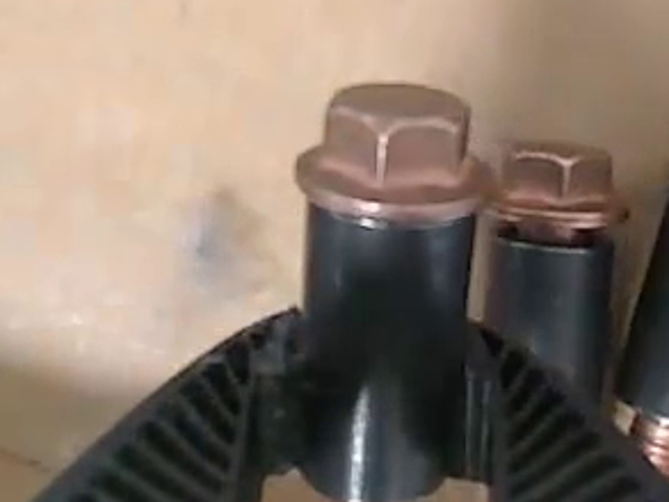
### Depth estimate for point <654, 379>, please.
Approximately 14.4 cm

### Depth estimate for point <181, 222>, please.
Approximately 16.6 cm

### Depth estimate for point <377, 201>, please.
Approximately 10.7 cm

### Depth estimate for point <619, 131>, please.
Approximately 15.4 cm

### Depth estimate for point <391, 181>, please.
Approximately 11.0 cm

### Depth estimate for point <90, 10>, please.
Approximately 16.6 cm

